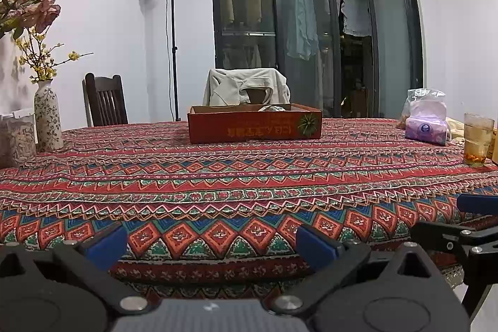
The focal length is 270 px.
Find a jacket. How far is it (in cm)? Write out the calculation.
Position in the image: (246, 86)
Opposite edges: (205, 87), (287, 86)
Apparent size = √((287 − 205)² + (87 − 86)²) = 82 px
Actual size ≈ 51.4 cm
Distance = focal length × actual size / apparent size = 270 × 51.4 / 82 = 169.2 cm
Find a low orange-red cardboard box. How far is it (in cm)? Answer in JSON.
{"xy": [255, 127], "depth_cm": 61.2}
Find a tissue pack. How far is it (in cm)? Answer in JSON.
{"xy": [427, 129], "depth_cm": 55.6}
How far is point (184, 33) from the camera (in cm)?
207.4
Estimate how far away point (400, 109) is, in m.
2.34
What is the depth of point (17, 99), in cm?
60.1
